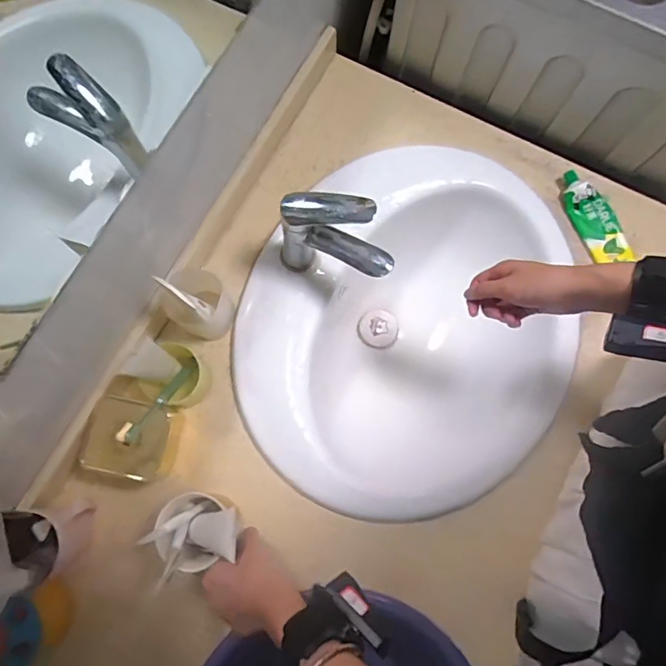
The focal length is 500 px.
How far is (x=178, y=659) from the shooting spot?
0.62 meters

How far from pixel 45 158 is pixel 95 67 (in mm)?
185

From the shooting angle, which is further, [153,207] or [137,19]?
[137,19]

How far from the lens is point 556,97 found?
715mm

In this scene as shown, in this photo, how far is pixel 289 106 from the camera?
2.463 ft

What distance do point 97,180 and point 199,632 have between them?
0.76 metres

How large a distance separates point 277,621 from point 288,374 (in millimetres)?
310

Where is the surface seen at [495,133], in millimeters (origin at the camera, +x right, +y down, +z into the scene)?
(257, -317, 789)

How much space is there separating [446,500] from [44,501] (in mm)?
513

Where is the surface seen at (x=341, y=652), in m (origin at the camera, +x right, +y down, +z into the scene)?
(0.007, 0.254, 0.408)

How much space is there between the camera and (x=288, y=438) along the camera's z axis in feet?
2.20

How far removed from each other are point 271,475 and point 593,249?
566 mm

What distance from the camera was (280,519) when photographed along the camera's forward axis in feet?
2.18

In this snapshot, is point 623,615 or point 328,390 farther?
point 328,390

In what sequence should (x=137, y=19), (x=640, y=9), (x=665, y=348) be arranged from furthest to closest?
1. (x=137, y=19)
2. (x=640, y=9)
3. (x=665, y=348)

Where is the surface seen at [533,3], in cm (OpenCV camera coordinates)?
(25.0, -41.2, 61.6)

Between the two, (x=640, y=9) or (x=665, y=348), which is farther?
(x=640, y=9)

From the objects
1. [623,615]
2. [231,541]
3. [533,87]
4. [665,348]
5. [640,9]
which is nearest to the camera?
[623,615]

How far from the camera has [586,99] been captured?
27.36 inches

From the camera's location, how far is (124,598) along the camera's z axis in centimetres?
62.6

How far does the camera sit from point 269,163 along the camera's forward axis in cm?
75.0

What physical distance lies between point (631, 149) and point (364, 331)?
1.593 ft

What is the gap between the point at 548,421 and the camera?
2.255 feet
